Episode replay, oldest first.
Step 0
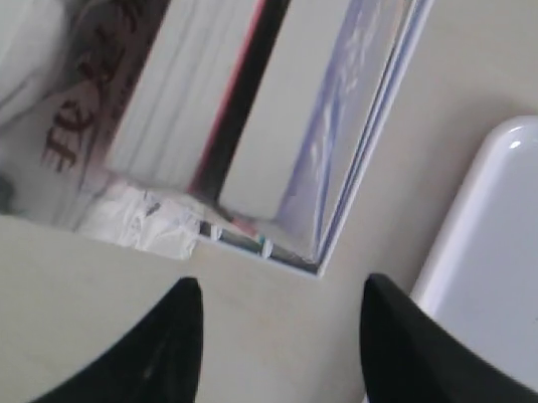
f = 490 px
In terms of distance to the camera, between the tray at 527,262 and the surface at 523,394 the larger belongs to the tray at 527,262.
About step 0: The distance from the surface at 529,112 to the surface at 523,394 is 26.7 cm.
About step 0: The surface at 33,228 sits 30.2 cm from the camera.
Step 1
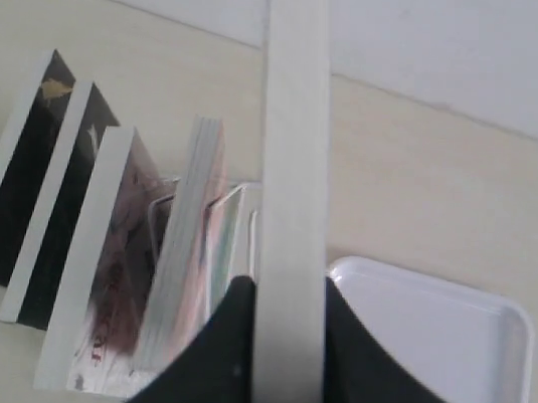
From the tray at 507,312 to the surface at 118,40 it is 50.1 cm.
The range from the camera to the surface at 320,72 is 9.1 cm.
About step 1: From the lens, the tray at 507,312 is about 44.6 cm away.
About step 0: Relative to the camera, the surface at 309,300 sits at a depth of 28.5 cm.
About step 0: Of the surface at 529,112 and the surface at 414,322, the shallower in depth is the surface at 414,322.
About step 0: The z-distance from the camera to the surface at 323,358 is 28.0 cm.
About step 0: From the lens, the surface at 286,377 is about 27.9 cm away.
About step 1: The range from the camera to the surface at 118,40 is 57.9 cm.
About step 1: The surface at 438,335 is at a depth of 44.2 cm.
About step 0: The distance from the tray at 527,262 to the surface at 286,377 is 14.9 cm.
